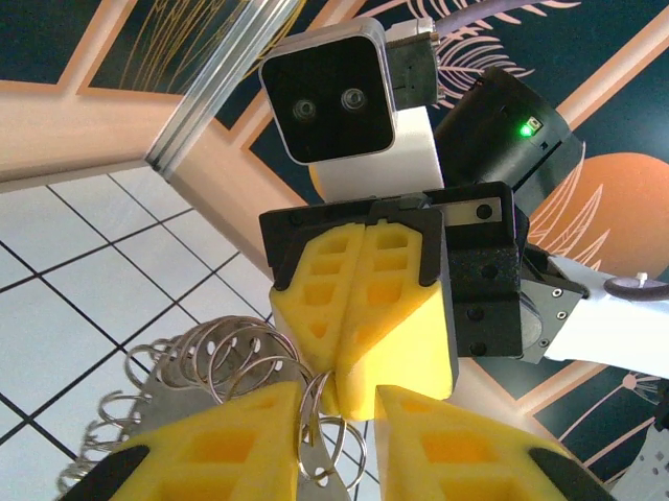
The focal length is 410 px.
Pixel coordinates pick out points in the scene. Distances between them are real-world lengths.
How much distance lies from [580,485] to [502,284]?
0.364ft

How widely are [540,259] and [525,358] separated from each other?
0.222 feet

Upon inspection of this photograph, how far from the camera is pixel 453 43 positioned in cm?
59.4

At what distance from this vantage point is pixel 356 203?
163 mm

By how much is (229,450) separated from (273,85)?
4.65 inches

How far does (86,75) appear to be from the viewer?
0.435 m

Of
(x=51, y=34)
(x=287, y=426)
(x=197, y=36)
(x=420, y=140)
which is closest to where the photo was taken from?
(x=287, y=426)

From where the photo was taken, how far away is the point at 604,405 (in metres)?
0.724

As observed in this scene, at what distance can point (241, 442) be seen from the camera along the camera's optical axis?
0.071 meters

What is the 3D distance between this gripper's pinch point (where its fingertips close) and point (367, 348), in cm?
1.4

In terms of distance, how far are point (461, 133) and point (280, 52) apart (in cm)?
11.8

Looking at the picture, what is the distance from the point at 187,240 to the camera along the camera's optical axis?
58.5 centimetres

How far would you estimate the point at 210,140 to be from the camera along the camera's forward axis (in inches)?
27.65

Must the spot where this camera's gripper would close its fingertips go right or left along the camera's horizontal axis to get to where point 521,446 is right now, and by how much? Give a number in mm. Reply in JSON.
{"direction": "right", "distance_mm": 28}

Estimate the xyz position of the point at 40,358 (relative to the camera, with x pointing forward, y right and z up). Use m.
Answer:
(0.330, -0.236, -0.085)

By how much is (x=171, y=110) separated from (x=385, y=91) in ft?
1.976

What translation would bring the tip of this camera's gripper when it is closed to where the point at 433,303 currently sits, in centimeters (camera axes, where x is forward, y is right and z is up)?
(1.4, 2.5, 2.1)

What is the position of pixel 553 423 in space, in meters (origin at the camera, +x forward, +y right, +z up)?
(0.753, 0.406, -0.314)

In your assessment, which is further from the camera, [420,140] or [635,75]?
[635,75]

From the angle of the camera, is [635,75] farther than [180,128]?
No

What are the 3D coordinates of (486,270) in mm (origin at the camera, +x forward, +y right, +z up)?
(161, 60, -7)

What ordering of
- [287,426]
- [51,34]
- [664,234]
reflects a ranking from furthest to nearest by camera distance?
[664,234] → [51,34] → [287,426]

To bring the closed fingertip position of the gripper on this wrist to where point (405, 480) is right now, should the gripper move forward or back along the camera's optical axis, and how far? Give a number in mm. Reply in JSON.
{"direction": "back", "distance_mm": 35}

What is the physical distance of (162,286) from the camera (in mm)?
486

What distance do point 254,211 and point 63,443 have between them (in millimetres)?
480

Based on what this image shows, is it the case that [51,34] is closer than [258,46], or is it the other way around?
[51,34]

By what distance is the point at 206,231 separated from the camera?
633 millimetres
